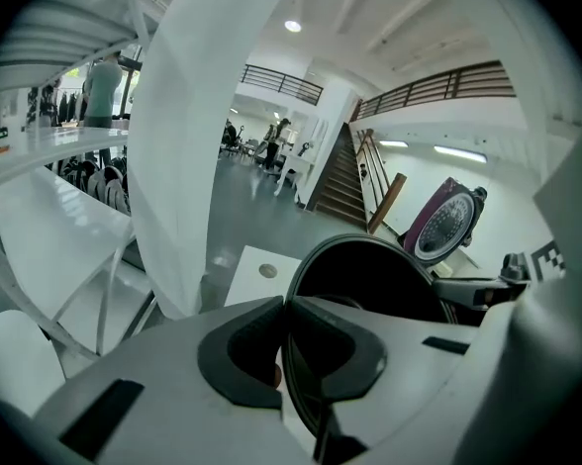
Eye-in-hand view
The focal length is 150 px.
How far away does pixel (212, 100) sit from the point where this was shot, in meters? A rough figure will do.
0.30
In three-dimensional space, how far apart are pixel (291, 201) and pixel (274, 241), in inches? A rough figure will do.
48
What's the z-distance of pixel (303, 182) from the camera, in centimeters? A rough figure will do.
248
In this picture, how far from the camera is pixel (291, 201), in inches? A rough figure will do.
105
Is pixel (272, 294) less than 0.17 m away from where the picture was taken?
No
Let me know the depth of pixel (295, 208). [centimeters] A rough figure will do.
250
